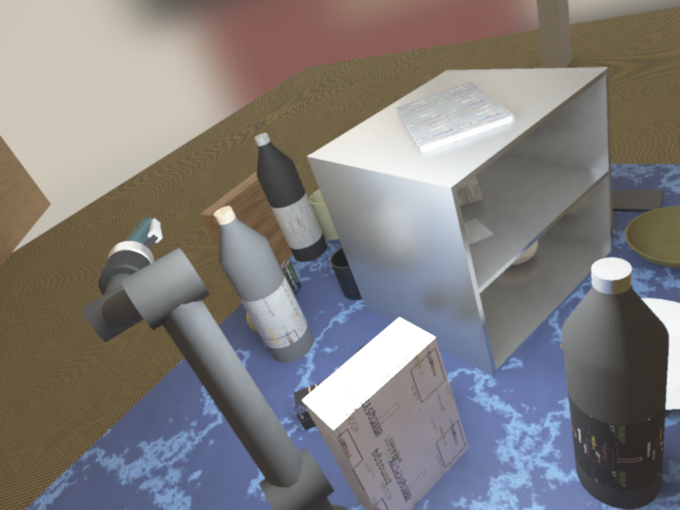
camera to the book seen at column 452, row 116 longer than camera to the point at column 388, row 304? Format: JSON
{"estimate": false}
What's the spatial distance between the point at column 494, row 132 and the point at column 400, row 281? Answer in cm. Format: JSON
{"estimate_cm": 27.5}
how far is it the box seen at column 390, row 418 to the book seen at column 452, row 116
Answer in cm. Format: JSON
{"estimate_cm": 43.1}
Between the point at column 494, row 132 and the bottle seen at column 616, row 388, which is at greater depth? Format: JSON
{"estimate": "point at column 494, row 132"}
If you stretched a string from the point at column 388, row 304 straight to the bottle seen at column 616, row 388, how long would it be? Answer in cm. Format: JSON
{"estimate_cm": 47.8}
